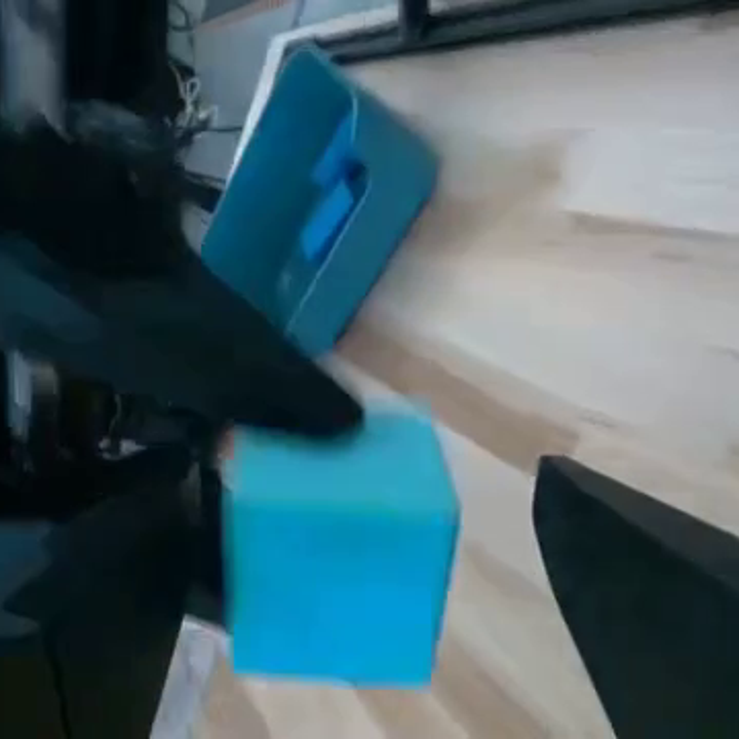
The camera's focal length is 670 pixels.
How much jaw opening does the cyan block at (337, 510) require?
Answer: 3.0 cm
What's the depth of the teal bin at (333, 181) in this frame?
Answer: 49.8 cm
